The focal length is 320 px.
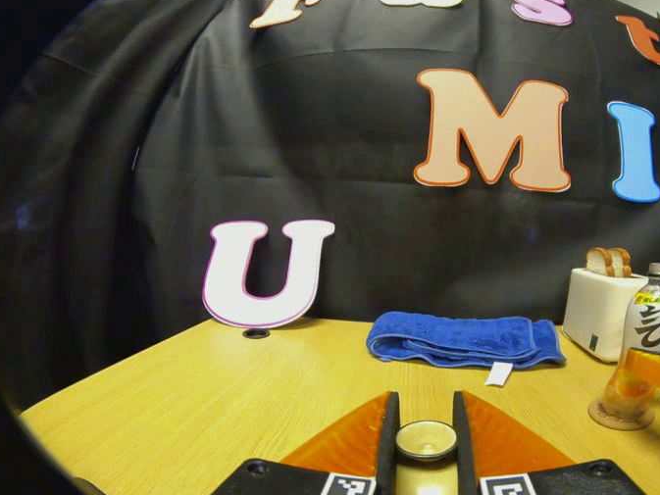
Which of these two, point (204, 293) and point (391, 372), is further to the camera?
point (204, 293)

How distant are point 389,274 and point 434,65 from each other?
1.991ft

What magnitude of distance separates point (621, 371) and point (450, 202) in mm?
531

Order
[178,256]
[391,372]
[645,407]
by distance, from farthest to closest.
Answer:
1. [178,256]
2. [391,372]
3. [645,407]

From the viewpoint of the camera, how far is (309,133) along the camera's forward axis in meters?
0.77

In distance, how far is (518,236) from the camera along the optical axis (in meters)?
0.61

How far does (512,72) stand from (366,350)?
797 millimetres

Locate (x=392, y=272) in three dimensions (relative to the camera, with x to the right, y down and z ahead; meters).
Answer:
(0.149, 0.070, 0.740)

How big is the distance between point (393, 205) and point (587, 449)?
65.2 centimetres

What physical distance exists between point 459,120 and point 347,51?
391mm

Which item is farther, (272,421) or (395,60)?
(395,60)

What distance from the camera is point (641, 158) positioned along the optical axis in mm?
470

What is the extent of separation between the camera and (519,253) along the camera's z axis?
2.038 ft

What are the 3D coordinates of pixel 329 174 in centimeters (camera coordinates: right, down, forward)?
(-0.9, -20.3, 76.9)

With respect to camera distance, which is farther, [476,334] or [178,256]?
[178,256]

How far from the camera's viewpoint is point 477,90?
1.908 feet

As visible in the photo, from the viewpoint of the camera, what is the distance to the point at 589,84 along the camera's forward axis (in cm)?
49.9

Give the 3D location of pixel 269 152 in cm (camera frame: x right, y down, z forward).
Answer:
(-18.0, -28.8, 82.0)

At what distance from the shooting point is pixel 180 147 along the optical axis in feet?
2.57

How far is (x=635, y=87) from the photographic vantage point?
1.454 ft

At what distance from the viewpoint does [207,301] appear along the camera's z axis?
68.9 cm

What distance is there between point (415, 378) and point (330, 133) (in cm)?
65.0

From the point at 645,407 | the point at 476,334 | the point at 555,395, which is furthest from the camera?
the point at 476,334
